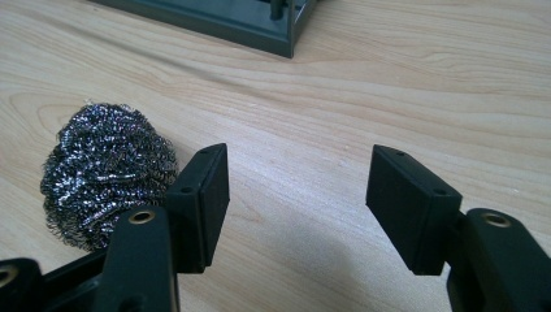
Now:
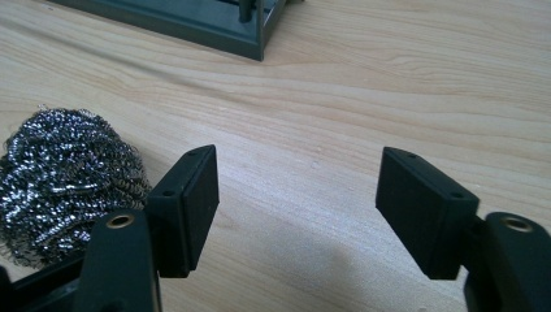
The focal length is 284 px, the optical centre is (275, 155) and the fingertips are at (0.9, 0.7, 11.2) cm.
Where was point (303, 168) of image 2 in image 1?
[330, 165]
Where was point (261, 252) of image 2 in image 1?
[286, 247]
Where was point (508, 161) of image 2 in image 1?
out of view
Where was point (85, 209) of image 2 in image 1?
[125, 197]
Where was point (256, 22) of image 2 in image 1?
[287, 19]
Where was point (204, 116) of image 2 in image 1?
[234, 112]
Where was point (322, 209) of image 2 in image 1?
[348, 208]
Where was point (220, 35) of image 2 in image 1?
[251, 33]
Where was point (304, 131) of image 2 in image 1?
[332, 129]
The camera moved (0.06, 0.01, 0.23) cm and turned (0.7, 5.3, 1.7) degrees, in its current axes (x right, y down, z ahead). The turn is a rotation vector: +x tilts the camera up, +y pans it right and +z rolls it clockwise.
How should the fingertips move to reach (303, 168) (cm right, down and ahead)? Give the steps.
Match in image 1: (330, 165)
Lens distortion: small
With the camera's turn undone = (330, 165) rotated by (-0.7, -5.3, -1.7) degrees = (303, 167)
Disparity in y = 167 - 168 = -1 px, too small to triangulate
Depth by eye ≈ 15.0 cm
Right of the camera = (x - centre x) × depth / focal length = (303 - 275) × 15.0 / 284 = 1.5 cm
Down from the camera = (y - centre y) × depth / focal length = (168 - 155) × 15.0 / 284 = 0.7 cm
From the fingertips = (right, down, depth) - fingertips = (1.5, 0.7, 15.0) - (0.9, 0.7, 11.2) = (0.6, 0.0, 3.8) cm
Between the fingers? no
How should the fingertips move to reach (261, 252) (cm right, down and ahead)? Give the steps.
Match in image 1: (286, 247)
Lens distortion: small
With the camera's turn undone = (286, 247) rotated by (-0.7, -5.3, -1.7) degrees = (262, 251)
Disparity in x = 262 - 261 = 1 px, too small to triangulate
Depth by eye ≈ 12.5 cm
Right of the camera = (x - centre x) × depth / focal length = (261 - 275) × 12.5 / 284 = -0.6 cm
Down from the camera = (y - centre y) × depth / focal length = (252 - 155) × 12.5 / 284 = 4.3 cm
From the fingertips = (right, down, depth) - fingertips = (-0.6, 4.3, 12.5) - (0.9, 0.7, 11.2) = (-1.5, 3.6, 1.3) cm
Between the fingers? no
